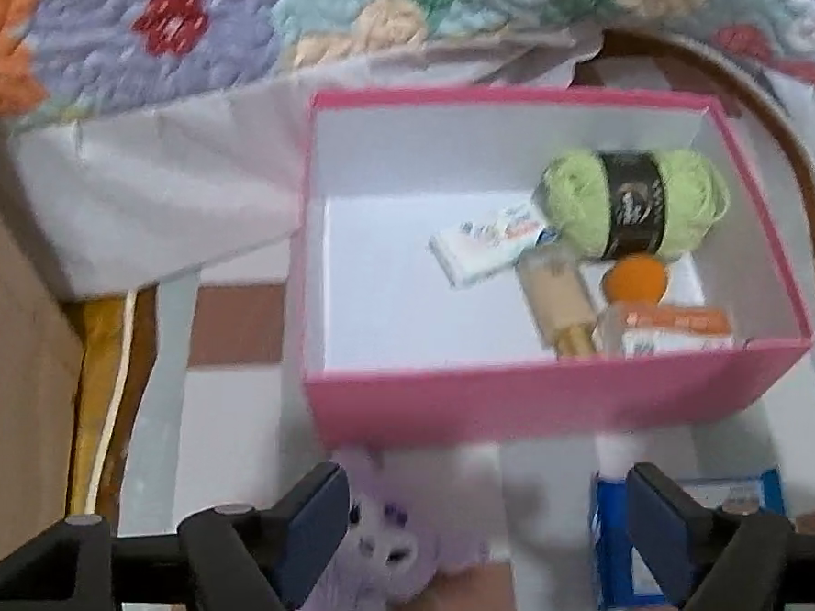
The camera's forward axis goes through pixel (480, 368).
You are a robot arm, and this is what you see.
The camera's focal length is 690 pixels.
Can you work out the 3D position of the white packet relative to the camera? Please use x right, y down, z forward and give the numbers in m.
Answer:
(0.005, -0.051, 0.468)
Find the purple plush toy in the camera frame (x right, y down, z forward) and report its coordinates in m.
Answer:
(-0.055, 0.125, 0.337)
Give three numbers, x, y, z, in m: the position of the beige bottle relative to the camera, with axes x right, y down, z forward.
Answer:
(0.052, -0.010, 0.441)
